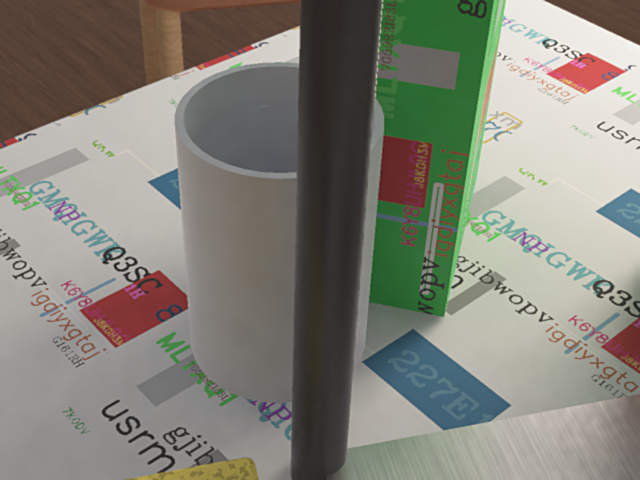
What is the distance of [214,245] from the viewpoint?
344mm

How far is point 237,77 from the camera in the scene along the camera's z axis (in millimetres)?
367

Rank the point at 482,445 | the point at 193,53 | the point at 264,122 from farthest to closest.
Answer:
1. the point at 193,53
2. the point at 264,122
3. the point at 482,445

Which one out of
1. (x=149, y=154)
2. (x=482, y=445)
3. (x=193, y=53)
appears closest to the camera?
(x=482, y=445)

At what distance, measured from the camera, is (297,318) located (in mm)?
305

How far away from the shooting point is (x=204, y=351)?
387 millimetres

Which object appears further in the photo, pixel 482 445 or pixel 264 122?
pixel 264 122

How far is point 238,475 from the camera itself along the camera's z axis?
1.047ft

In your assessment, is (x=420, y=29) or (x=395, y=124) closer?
(x=420, y=29)

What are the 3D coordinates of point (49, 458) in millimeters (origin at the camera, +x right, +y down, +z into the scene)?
(-98, 79, 363)

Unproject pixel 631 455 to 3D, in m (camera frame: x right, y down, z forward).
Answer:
(0.112, 0.077, 0.359)

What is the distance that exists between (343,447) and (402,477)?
0.079 feet

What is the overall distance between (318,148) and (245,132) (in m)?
0.130

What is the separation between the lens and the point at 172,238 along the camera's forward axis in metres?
0.459

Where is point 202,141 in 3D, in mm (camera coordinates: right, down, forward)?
(-43, -36, 370)

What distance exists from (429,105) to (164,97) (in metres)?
0.228

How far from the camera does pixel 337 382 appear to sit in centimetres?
31.7

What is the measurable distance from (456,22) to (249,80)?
80 millimetres

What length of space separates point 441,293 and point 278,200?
0.390 ft

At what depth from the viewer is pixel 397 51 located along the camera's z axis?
13.79 inches

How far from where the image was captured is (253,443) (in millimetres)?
371
